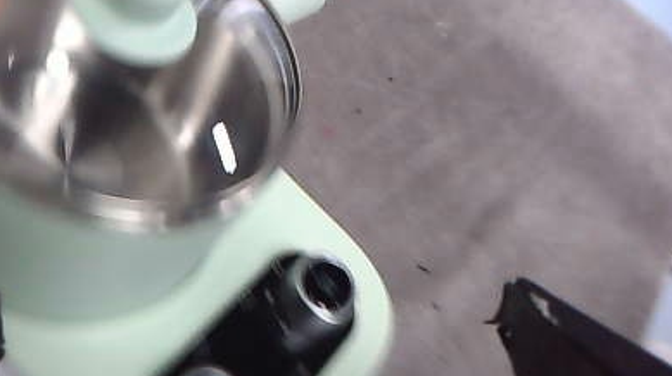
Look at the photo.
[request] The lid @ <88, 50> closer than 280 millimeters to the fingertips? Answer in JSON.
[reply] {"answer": true}
